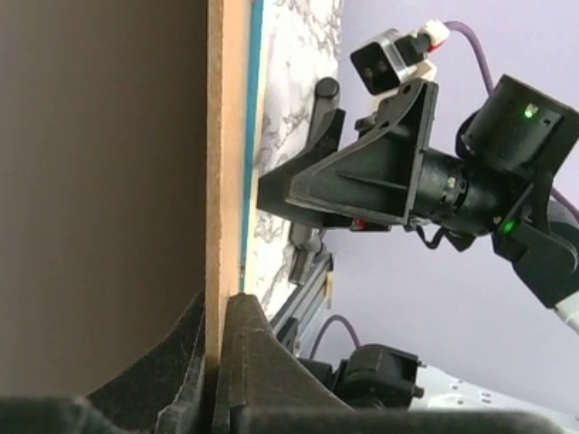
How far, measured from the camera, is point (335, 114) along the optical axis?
0.465 m

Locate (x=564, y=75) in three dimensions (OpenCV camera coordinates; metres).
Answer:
(0.337, -0.173, 0.710)

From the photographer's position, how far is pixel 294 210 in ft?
1.432

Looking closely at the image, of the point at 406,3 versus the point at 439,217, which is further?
the point at 406,3

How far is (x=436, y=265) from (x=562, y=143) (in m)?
0.418

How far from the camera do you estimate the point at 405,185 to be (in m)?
0.378

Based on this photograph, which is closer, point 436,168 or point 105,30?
point 105,30

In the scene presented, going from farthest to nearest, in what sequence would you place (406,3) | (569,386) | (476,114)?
(569,386) > (406,3) > (476,114)

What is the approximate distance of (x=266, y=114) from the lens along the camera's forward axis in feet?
1.552

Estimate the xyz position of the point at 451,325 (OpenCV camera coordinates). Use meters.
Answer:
(0.241, 0.162, 0.839)

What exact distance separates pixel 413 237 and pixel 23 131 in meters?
0.685

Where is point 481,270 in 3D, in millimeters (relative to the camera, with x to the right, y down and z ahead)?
(273, 76, 808)

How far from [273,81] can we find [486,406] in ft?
1.171

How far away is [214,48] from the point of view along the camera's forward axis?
0.089 meters

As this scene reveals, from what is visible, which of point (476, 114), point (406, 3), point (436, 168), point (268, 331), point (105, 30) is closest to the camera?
point (268, 331)

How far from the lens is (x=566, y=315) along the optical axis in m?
0.458

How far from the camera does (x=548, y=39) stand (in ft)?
2.313

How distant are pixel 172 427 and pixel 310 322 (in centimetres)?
71.3

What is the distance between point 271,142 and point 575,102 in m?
0.434

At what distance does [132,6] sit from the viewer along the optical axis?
0.259 metres

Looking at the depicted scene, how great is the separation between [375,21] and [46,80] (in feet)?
2.015

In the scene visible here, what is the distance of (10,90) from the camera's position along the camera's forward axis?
7.45 inches

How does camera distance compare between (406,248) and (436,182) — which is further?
(406,248)
